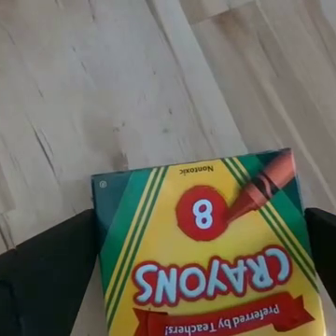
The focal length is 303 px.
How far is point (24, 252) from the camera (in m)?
0.071
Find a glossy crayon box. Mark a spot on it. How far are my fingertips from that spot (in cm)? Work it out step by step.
Where the fingertips would meet: at (208, 218), depth: about 10.9 cm
Glossy crayon box: at (206, 246), depth: about 8.9 cm
Ahead = object depth - fingertip depth = 8.9 - 10.9 = -2.0 cm
Right of the fingertips: about -0.3 cm
Down from the fingertips: about 0.5 cm
Total distance = sqrt(ahead^2 + right^2 + down^2) = sqrt((-2.0)^2 + (-0.3)^2 + 0.5^2) = 2.1 cm
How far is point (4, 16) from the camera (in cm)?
11.0
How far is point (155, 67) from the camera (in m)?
0.109
